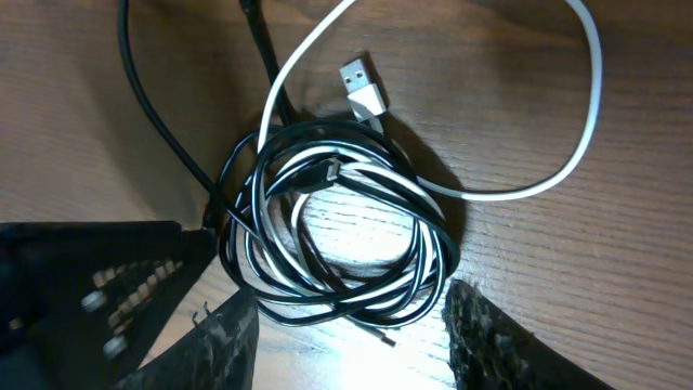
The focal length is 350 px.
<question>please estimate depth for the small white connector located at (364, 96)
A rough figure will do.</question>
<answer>16 cm.</answer>
